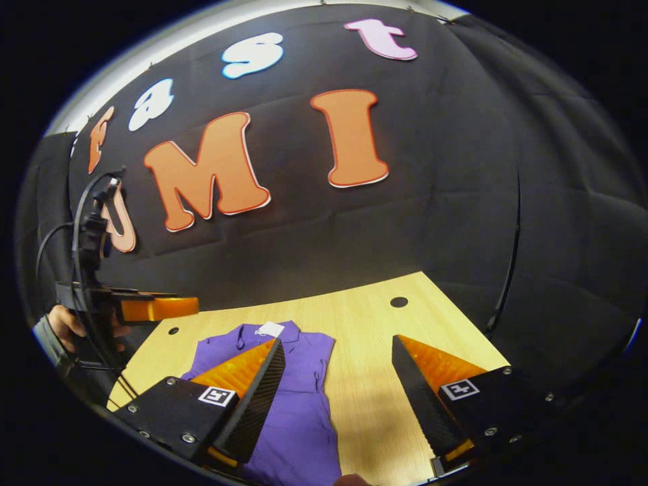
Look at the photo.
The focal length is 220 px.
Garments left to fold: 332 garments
Operator: From this vantage point, how far off is the black cloth wall at (437, 223)? [millimeters] Leave out the unit.
Robot: 607
Operator: dist pixel (467, 288) to pixel (298, 302)? [millimeters] Leave out the unit.
Robot: 645
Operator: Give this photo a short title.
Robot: Gripper view of a tabletop garment
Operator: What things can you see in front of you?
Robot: I can see a purple garment on a wooden table, black and orange grippers, a person's hand, and large cut-out letters on a black cloth backdrop.
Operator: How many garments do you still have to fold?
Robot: I still have 332 garments left to fold.
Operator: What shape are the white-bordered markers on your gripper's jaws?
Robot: The markers are square.
